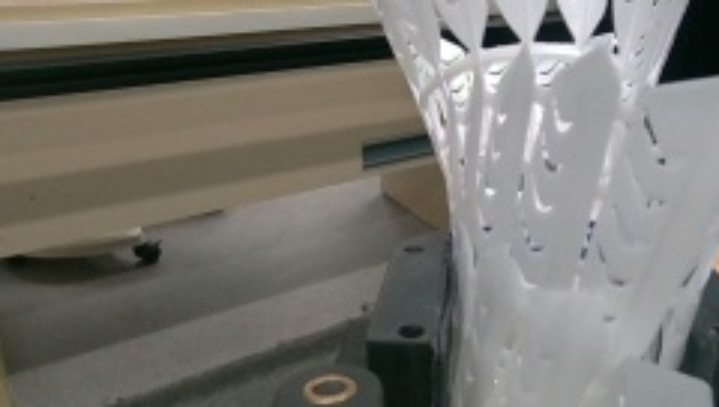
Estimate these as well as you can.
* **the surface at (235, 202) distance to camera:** 1.44 m.
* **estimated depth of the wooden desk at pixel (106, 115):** 1.26 m.
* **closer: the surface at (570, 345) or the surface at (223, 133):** The surface at (570, 345).
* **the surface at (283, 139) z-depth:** 1.43 m.
